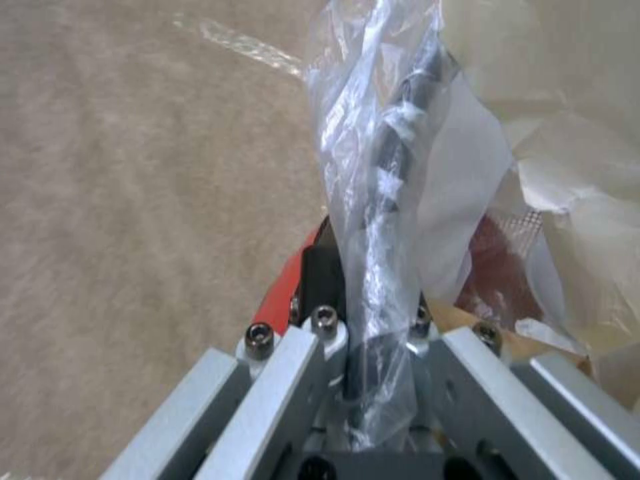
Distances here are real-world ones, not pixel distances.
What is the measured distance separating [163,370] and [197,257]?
127mm

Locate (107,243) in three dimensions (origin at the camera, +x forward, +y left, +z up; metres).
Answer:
(0.447, 0.296, -0.006)

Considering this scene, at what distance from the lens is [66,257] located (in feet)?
1.389

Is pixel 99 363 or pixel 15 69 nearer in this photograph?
pixel 99 363

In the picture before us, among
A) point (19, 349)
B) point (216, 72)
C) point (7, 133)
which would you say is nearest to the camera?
point (19, 349)

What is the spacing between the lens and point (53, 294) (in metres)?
0.404

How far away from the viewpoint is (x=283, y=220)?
1.803 ft

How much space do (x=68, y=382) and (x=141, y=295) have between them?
0.350 feet

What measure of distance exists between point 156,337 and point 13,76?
1.244 ft

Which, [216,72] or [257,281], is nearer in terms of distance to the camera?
[257,281]

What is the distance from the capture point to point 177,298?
1.479ft

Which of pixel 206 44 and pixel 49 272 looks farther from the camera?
pixel 206 44

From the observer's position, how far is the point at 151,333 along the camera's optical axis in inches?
16.74

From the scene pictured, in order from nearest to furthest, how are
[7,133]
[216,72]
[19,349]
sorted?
[19,349]
[7,133]
[216,72]

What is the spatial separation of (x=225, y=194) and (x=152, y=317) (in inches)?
7.09

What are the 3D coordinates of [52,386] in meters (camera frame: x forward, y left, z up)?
(0.372, 0.312, -0.130)

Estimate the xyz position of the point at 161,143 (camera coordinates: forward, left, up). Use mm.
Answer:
(527, 259, 116)

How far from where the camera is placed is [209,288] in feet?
1.541

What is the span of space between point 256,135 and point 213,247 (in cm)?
18.7

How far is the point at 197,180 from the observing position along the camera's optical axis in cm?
52.4

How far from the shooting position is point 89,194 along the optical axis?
0.461m

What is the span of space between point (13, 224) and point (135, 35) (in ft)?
1.050

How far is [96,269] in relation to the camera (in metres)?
0.431
